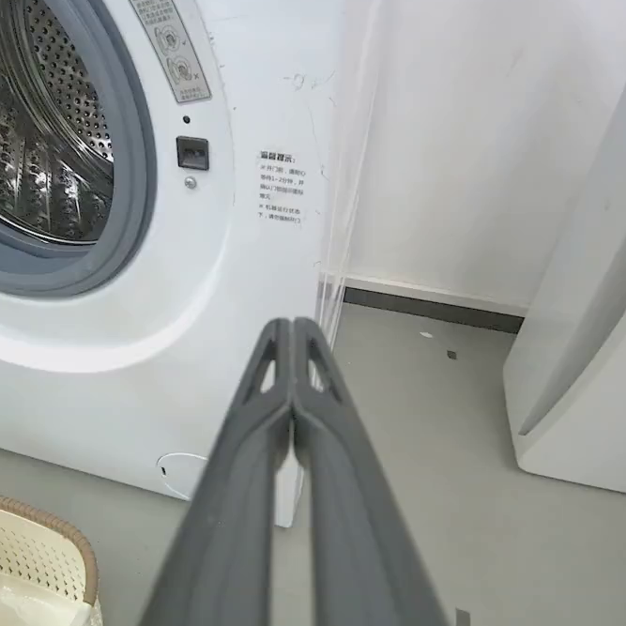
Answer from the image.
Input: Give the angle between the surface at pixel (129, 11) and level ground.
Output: Approximately 89 degrees
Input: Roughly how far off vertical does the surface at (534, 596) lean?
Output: Approximately 90 degrees
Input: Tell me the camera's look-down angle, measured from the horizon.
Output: Approximately 40 degrees
